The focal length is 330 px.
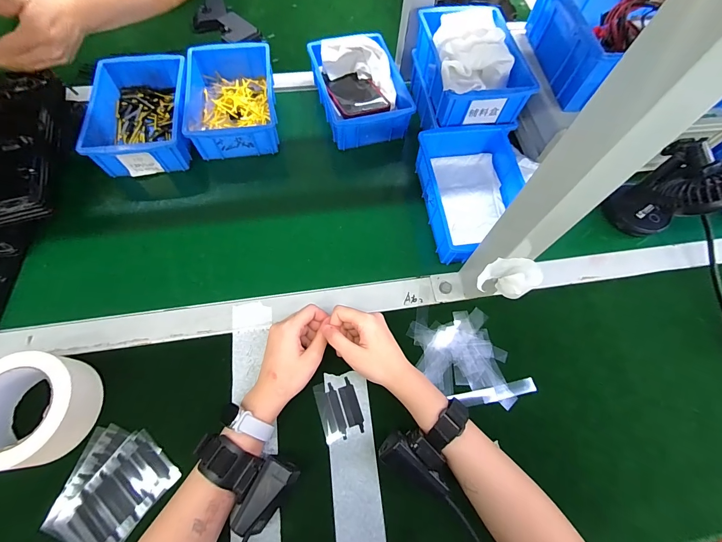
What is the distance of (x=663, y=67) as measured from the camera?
16.7 cm

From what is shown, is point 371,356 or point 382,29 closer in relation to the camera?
point 371,356

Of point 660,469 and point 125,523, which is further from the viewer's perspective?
point 660,469

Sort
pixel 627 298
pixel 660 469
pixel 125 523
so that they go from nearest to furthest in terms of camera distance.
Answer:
pixel 125 523 < pixel 660 469 < pixel 627 298

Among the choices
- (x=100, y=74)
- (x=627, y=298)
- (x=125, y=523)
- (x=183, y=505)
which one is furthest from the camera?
(x=100, y=74)

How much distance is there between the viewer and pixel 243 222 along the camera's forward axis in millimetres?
474

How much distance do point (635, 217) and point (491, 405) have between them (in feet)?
1.245

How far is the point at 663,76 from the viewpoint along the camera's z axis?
6.59 inches

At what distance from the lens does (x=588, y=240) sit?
0.596 metres

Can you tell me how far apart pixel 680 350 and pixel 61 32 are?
919 millimetres

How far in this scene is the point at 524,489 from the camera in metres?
0.320

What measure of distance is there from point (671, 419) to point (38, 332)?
2.590 ft

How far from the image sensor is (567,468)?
383mm

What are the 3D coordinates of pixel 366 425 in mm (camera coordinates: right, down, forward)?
(6, 180, 382)

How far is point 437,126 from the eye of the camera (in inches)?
19.51

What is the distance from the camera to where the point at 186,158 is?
0.510 metres

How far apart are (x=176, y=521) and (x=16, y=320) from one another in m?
0.327

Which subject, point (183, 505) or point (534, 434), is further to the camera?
point (534, 434)

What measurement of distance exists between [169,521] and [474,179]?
1.838 ft

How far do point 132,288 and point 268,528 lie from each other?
0.339 m

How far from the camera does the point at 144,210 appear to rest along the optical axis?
0.483 metres

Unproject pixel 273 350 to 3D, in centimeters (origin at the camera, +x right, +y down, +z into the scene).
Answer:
(-9.7, 8.8, 36.3)

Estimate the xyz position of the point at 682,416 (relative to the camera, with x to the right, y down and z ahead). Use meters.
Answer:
(0.399, 0.181, 0.407)
